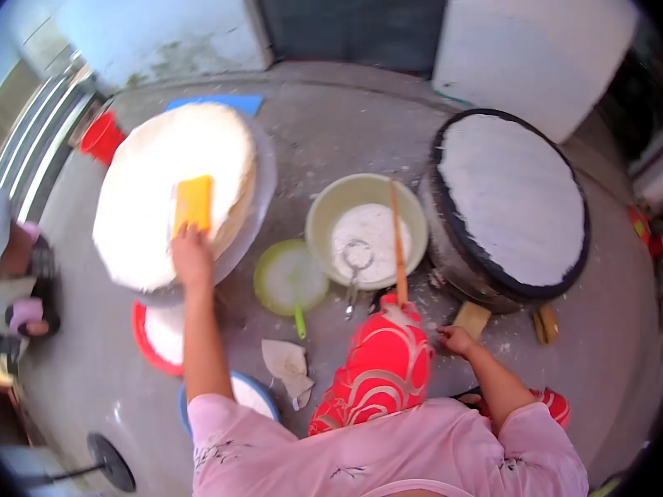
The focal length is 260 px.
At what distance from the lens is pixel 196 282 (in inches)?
14.43

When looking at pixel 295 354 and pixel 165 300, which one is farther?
pixel 295 354

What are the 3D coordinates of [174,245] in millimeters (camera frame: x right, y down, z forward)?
(-272, -2, 383)

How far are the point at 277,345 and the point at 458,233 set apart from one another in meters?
0.610

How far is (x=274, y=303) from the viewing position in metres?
0.723

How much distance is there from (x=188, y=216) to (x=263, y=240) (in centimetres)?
37.8

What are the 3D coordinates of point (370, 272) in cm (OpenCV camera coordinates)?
(12.3, 7.6, 79.6)

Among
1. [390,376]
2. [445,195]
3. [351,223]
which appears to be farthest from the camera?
[351,223]

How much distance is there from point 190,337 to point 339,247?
0.547 metres

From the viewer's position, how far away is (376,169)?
3.035 ft

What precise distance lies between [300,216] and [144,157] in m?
0.550

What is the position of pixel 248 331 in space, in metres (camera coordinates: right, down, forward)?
(-0.267, 0.271, 0.765)

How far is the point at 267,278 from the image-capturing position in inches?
29.05

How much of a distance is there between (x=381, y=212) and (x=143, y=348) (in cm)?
97.5

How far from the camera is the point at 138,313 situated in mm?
694

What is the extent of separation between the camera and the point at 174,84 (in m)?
1.181

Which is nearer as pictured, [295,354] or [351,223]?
[295,354]

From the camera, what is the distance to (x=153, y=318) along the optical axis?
70.6 cm

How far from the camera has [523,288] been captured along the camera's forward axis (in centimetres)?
47.6

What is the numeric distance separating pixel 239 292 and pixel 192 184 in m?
0.404

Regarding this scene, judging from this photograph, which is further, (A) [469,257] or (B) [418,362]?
(A) [469,257]

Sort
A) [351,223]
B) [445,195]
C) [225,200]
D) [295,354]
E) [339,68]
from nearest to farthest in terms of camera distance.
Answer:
[225,200] → [445,195] → [295,354] → [351,223] → [339,68]

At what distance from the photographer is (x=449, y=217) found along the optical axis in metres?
0.538
